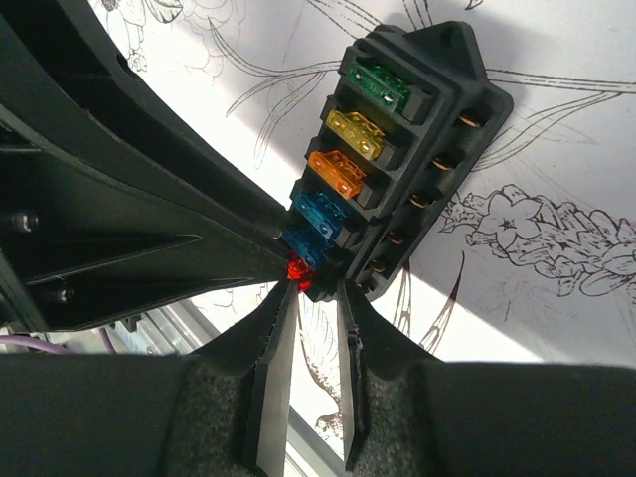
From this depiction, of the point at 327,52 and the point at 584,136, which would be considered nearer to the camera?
the point at 584,136

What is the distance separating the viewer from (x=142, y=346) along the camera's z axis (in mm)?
406

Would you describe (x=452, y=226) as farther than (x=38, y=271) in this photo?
Yes

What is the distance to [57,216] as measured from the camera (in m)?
0.112

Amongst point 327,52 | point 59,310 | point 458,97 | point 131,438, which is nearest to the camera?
point 131,438

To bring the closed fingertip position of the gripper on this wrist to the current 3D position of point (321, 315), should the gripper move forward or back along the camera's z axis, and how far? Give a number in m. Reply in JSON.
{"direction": "forward", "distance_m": 0.053}

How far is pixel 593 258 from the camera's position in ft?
0.368

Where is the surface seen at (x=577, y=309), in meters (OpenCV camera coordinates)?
(0.079, 0.021, 0.119)

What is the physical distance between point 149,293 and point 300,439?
0.577ft

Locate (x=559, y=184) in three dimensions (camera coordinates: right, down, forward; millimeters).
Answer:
(69, -16, 112)

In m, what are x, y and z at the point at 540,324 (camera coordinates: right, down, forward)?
(0.072, 0.028, 0.128)

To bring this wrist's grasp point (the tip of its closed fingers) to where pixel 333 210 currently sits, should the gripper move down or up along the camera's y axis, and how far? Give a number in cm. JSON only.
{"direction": "up", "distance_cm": 2.9}

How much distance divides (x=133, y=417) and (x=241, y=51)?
189 mm

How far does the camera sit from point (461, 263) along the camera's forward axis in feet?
0.462

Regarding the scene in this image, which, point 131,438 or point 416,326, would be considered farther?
point 416,326

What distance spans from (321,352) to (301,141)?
0.111 metres

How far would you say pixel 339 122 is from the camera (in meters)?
0.120

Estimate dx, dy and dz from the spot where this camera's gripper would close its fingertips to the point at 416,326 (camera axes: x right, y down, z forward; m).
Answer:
(0.046, 0.018, 0.014)

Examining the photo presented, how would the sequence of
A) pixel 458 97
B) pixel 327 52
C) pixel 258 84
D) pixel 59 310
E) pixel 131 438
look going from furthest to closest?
pixel 258 84 > pixel 327 52 > pixel 59 310 > pixel 458 97 > pixel 131 438

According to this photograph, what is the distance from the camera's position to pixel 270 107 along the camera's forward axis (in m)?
0.184

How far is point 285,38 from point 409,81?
3.23 inches

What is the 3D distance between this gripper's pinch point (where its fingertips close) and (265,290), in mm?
86

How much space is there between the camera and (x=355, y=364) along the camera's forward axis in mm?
74

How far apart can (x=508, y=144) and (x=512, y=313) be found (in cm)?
5.7

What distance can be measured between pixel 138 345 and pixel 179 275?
0.327 meters

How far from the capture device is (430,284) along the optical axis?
0.152m

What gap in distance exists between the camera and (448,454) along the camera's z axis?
0.031 meters
